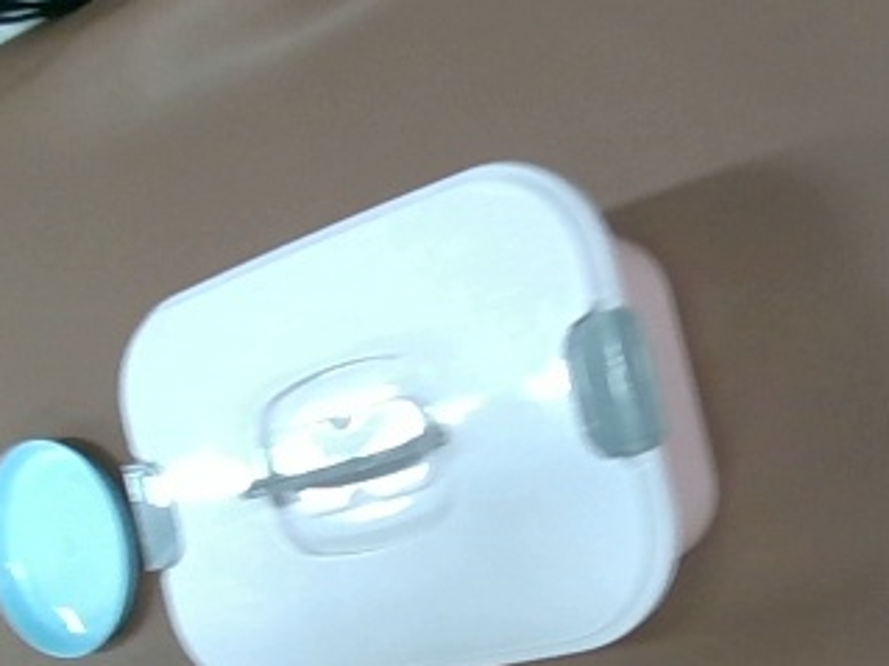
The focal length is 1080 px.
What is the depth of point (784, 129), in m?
0.588
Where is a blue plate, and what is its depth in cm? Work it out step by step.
Pixel: (59, 533)
Endpoints: (58, 444), (58, 656)
Apparent span = 656 − 444 = 212 px
Real span ≈ 18.1 cm
Distance from the camera = focal length × real span / apparent span = 1080 × 18.1 / 212 = 92.2 cm
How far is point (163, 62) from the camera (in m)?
0.790
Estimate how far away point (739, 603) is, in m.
0.637
